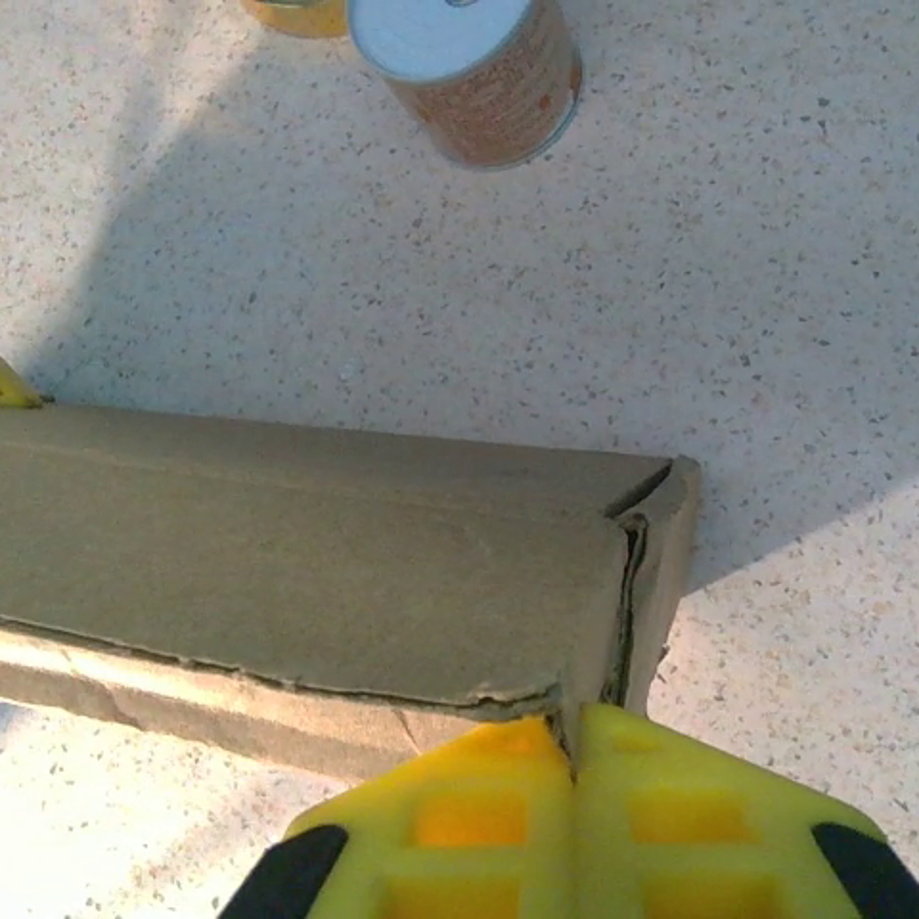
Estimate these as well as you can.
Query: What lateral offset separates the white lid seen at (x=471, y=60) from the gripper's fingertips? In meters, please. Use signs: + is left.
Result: 0.035
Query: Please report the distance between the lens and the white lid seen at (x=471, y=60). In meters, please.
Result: 0.257
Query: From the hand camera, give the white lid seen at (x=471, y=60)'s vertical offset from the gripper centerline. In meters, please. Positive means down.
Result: -0.085
